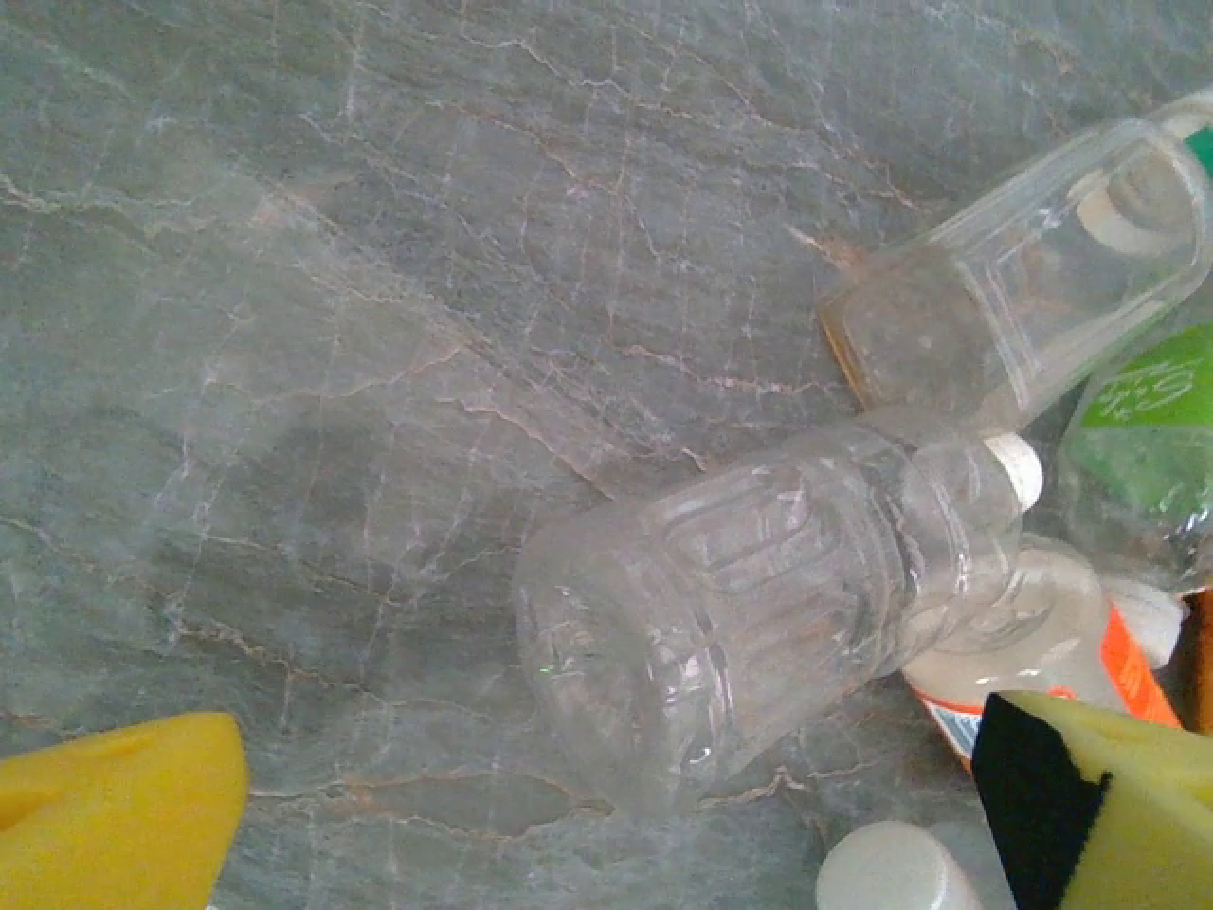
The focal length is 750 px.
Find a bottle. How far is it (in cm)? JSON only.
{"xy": [702, 617], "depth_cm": 13.6}
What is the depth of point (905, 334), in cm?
20.6
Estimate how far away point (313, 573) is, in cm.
17.9
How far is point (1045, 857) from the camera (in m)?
0.079
